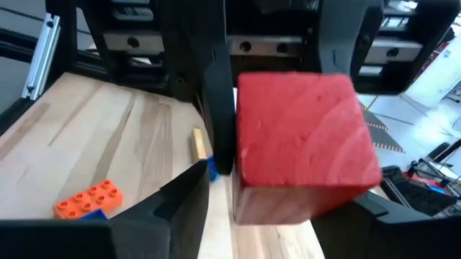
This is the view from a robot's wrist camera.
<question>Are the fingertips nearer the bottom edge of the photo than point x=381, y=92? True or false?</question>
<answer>True.</answer>
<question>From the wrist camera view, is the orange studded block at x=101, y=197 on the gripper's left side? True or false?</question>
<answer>True.</answer>
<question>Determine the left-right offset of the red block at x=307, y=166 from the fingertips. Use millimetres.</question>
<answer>right: 8</answer>
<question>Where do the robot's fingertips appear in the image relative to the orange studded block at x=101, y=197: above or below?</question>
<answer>Above.</answer>
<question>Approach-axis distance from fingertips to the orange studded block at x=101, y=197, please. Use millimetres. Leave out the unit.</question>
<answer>135</answer>
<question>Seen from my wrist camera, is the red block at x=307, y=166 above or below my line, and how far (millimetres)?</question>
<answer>up: 27</answer>
